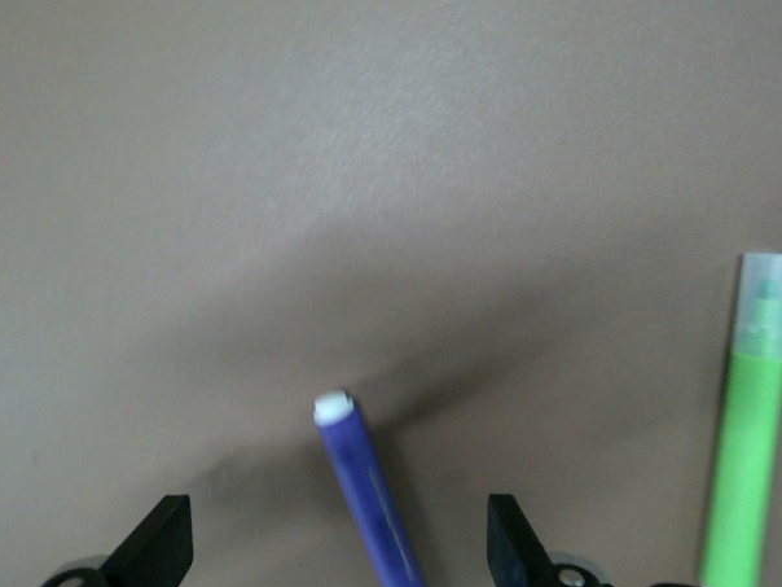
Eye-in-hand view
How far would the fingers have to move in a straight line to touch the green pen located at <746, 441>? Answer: 14 centimeters
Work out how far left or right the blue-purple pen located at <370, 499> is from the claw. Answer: right 1 centimeter
